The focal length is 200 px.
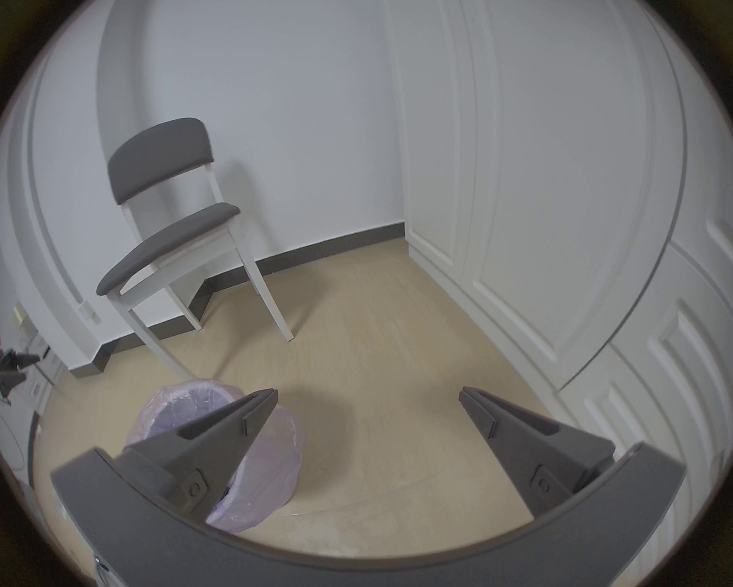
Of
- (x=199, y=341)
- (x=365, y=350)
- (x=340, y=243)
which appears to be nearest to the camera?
(x=365, y=350)

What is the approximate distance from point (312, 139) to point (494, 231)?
798 millimetres

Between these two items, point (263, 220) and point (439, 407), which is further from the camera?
point (263, 220)

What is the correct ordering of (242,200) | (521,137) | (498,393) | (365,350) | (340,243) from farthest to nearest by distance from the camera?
(340,243) > (242,200) > (365,350) > (498,393) > (521,137)

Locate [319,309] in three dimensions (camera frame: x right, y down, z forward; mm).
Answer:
(-177, 56, 731)

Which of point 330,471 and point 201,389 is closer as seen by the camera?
point 201,389

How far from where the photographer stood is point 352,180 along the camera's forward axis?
2.824 ft

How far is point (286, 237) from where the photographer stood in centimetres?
92.2

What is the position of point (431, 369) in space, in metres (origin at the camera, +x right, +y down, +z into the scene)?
(0.172, 0.199, 0.492)

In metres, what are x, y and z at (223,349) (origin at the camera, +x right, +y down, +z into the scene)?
(-0.527, 0.204, 0.617)

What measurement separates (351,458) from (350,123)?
45.35 inches

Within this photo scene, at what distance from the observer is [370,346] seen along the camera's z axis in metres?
0.576

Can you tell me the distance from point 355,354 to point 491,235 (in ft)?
1.559

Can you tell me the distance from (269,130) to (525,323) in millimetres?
1094

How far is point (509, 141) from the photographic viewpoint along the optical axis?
0.265m

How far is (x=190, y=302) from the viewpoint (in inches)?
28.21

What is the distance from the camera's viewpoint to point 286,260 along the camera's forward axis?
38.60 inches

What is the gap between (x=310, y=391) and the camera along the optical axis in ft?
1.579

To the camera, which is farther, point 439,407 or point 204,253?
point 439,407

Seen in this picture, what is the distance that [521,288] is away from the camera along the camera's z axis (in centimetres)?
36.6

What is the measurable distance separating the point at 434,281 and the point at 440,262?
13.2cm

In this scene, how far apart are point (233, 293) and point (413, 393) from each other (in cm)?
94.8

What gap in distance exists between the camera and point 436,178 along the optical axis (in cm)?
53.2
